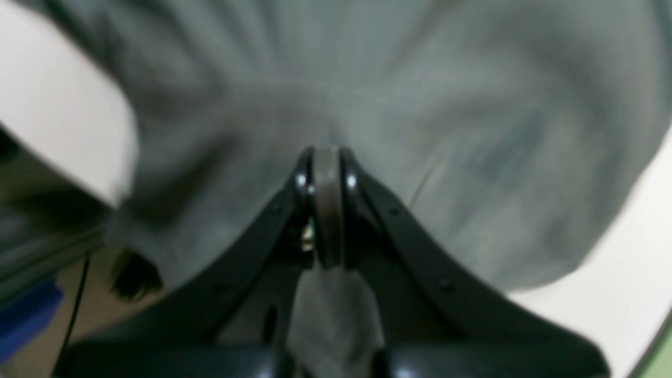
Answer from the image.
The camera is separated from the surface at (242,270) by 6.2cm.
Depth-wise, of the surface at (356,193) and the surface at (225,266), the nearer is the surface at (225,266).
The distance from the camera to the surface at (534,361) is 3.7cm.
